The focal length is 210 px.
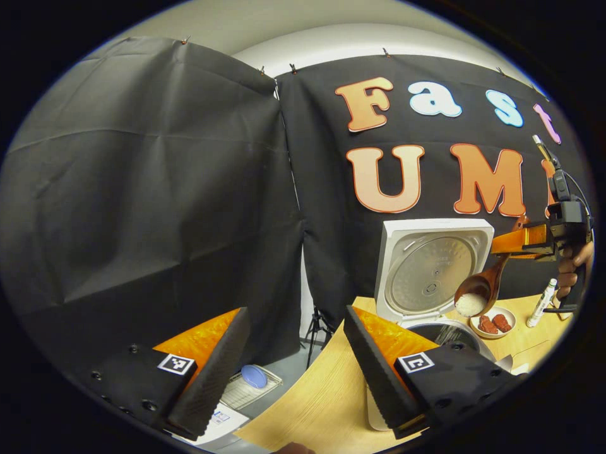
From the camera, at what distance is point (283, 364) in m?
1.067

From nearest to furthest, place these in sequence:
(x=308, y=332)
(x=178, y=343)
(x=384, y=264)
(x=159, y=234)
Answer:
(x=178, y=343)
(x=384, y=264)
(x=159, y=234)
(x=308, y=332)

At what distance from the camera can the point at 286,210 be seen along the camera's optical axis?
95.7cm

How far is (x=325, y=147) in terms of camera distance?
0.948 meters

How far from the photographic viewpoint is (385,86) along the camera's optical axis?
66.8 centimetres

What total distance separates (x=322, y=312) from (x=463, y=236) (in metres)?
1.055

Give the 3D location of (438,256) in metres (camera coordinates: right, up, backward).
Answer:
(0.251, -0.062, -0.310)

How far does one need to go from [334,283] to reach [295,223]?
44.2 cm

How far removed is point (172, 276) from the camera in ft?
1.447

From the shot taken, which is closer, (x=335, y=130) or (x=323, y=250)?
(x=335, y=130)

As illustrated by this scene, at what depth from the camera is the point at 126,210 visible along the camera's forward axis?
329 mm

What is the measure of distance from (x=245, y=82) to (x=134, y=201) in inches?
31.77

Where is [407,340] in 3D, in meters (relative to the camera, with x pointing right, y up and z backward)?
(0.059, -0.071, -0.084)

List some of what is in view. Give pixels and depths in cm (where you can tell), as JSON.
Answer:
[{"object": "wooden spoon", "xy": [483, 287]}, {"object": "white rice cooker", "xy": [433, 271], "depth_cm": 32.3}, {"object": "floor rack", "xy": [263, 393]}, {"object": "slim white bottle", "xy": [541, 303]}]

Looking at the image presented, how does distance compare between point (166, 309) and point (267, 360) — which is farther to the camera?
point (267, 360)

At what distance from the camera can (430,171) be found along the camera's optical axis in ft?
2.175

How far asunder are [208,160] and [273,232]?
0.440 m

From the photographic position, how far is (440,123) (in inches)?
22.77
